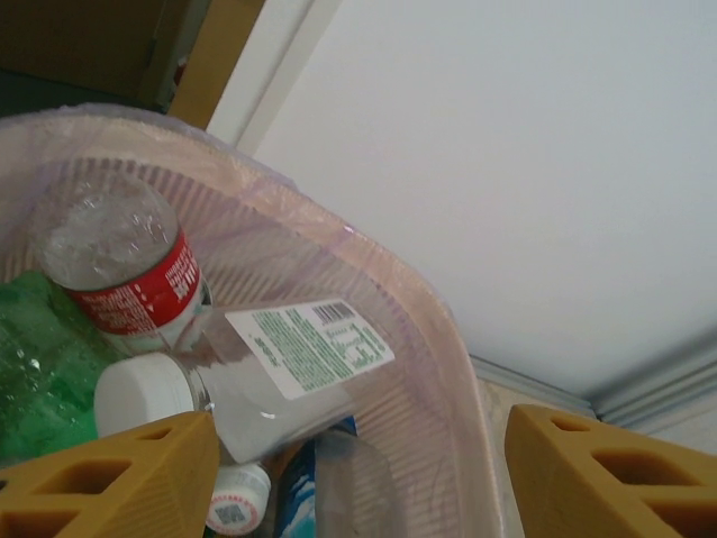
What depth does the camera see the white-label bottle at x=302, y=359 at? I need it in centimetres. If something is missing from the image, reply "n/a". 20.8
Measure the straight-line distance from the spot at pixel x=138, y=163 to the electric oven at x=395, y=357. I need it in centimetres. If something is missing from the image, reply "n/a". n/a
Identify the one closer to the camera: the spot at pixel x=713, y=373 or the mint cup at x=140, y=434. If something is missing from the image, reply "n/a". n/a
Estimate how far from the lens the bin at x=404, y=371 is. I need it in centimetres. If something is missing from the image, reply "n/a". 27.8
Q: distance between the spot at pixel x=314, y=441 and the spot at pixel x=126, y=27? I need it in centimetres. 196.9
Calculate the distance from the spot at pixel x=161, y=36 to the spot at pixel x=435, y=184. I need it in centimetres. 170.3
